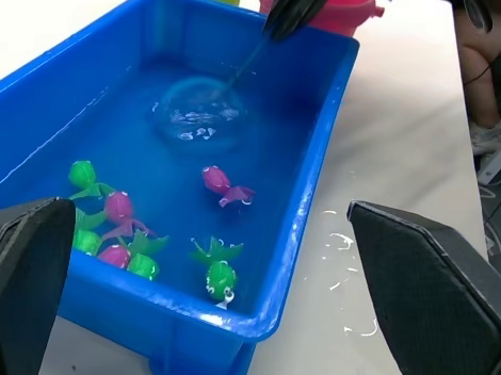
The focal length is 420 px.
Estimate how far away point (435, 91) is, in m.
0.467
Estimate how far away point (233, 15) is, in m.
0.354
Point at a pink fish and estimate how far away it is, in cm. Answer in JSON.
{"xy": [217, 182], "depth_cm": 27.3}
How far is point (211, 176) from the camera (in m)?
0.277
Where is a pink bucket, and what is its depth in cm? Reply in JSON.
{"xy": [350, 6], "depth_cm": 33.8}
